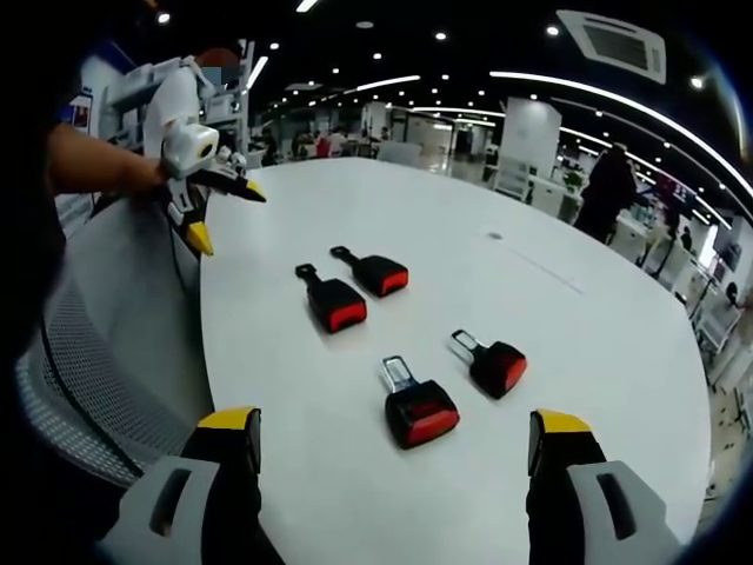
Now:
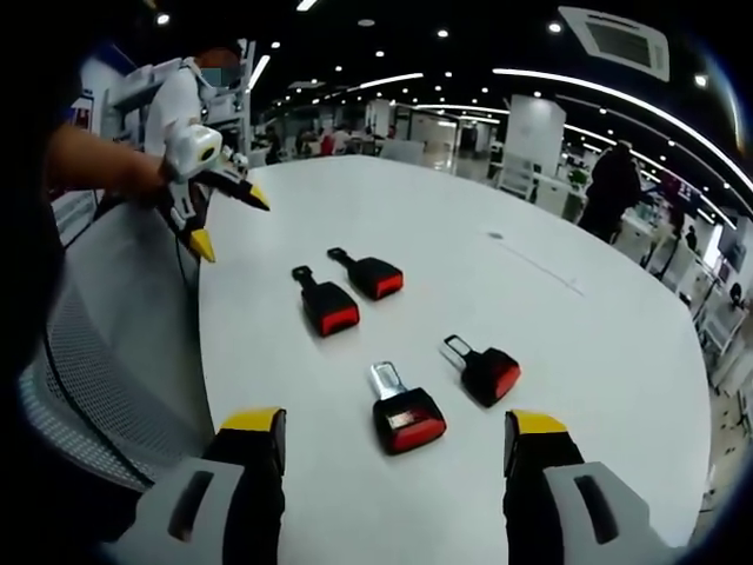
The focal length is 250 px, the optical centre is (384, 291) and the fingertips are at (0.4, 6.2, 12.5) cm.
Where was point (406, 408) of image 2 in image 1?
[420, 401]
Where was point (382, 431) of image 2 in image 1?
[396, 424]
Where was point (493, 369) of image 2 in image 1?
[502, 361]
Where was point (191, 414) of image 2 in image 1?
[193, 413]
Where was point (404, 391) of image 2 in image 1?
[415, 384]
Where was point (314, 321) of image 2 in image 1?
[321, 318]
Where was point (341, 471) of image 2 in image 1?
[354, 466]
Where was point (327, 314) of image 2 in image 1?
[335, 310]
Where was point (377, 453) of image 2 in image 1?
[390, 447]
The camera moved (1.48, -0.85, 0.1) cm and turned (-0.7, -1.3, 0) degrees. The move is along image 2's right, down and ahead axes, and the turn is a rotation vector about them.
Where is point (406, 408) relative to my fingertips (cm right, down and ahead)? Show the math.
Same point in image 1: (420, 401)
Lens distortion: small
Without the rotation = (420, 401) rotated by (0.7, 1.3, 0) degrees = (426, 398)
Disparity in x = 426 - 406 = 20 px
Pixels from centre = 426 - 384 = 42 px
Depth = (focal length × move right - pixels from centre × move ahead) / disparity = (250 × 1.48 - 42 × 0.1) / 20 = (370 - 4.2) / 20 = 365.8 / 20 = 18.3 cm
Right of the camera ≈ 1.8 cm
Down from the camera ≈ 9.3 cm
Offset = (right, down, depth) - fingertips = (1.8, 9.3, 18.3) - (0.4, 6.2, 12.5) = (1.4, 3.1, 5.8) cm
Between the fingers? no
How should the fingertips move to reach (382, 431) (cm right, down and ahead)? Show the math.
Same point in image 1: (396, 424)
Lens distortion: significant, but it mostly cancels in the depth
Without the rotation = (396, 424) rotated by (0.7, 1.3, 0) degrees = (402, 420)
Disparity in x = 402 - 382 = 20 px
Pixels from centre = 402 - 384 = 18 px
Depth = (focal length × move right - pixels from centre × move ahead) / disparity = (250 × 1.48 - 18 × 0.1) / 20 = (370 - 1.8) / 20 = 368.2 / 20 = 18.4 cm
Right of the camera ≈ -0.1 cm
Down from the camera ≈ 11.5 cm
Offset = (right, down, depth) - fingertips = (-0.1, 11.5, 18.4) - (0.4, 6.2, 12.5) = (-0.5, 5.3, 5.9) cm
Between the fingers? no
